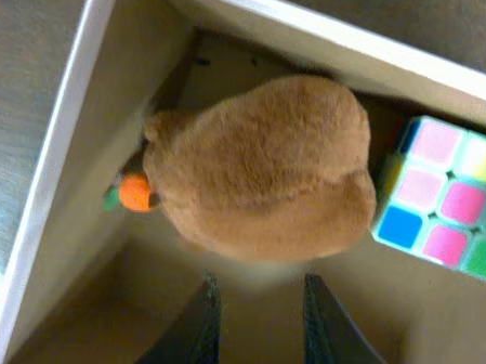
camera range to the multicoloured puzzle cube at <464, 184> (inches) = 6
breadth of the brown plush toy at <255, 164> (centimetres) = 9
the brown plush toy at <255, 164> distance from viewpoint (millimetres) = 136
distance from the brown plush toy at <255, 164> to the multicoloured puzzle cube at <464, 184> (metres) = 0.09
